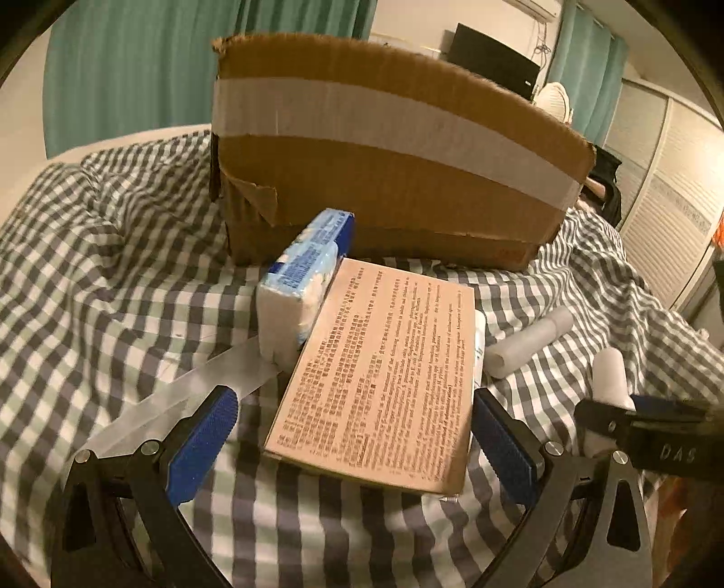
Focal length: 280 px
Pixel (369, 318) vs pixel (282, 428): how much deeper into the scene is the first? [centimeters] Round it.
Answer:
3
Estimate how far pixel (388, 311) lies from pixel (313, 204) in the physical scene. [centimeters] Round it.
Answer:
7
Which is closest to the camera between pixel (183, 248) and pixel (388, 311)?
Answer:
pixel (388, 311)
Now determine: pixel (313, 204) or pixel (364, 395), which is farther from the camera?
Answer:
pixel (313, 204)
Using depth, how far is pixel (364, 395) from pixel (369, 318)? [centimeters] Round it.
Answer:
4
